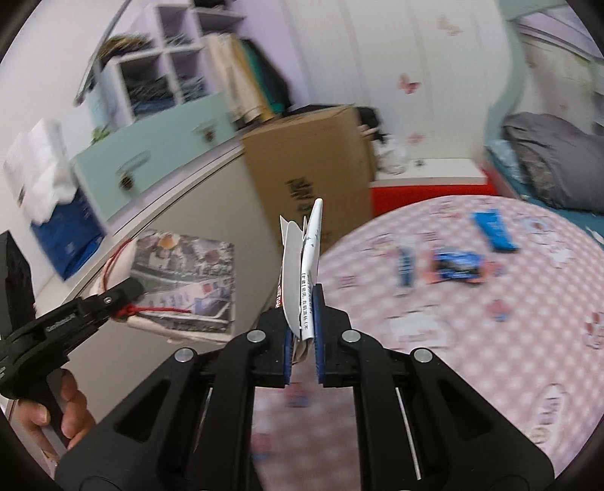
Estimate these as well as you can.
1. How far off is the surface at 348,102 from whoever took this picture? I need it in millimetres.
1259 mm
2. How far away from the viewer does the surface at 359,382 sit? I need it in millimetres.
56 mm
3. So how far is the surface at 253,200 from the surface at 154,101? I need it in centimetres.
62 cm
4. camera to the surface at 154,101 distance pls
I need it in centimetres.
62 cm
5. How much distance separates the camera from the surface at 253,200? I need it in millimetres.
1040 mm
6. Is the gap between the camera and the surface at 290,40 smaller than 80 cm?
No
